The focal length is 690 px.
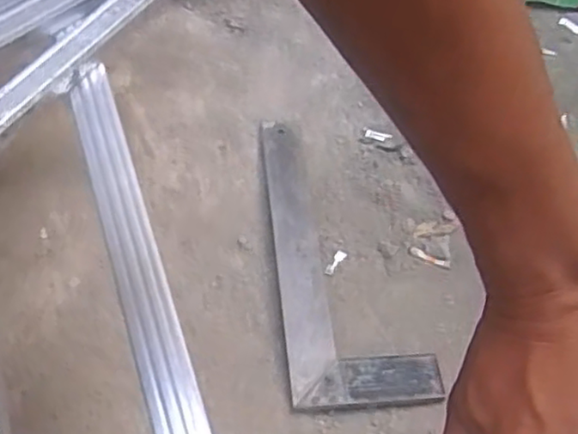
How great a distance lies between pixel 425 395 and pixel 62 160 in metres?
0.401

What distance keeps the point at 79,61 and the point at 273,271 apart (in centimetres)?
24.8

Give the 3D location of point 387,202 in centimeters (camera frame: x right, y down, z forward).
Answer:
(9.9, -1.5, 68.5)

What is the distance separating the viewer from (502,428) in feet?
0.907

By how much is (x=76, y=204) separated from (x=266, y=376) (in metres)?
0.232

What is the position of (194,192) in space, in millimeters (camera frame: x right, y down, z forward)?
(-90, -24, 656)

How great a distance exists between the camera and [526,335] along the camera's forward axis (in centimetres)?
27.7

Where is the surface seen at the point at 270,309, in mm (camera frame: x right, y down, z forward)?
(-16, 81, 597)

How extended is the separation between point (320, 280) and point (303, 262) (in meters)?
0.022

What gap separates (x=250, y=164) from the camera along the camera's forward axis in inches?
26.77

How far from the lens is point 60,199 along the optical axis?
62.7cm

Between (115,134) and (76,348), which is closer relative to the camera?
(115,134)

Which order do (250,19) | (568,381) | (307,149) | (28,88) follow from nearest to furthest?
1. (568,381)
2. (28,88)
3. (307,149)
4. (250,19)

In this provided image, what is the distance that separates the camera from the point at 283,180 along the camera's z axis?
2.185 feet

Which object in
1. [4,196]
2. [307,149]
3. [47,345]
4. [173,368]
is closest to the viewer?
[173,368]

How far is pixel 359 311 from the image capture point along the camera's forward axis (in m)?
0.614

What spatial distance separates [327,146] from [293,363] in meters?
0.246

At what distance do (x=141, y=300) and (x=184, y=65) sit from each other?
387 mm

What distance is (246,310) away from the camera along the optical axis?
59.4 cm

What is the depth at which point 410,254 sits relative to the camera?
2.157 feet

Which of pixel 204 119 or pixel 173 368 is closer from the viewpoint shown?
pixel 173 368

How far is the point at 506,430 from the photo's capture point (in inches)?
10.86
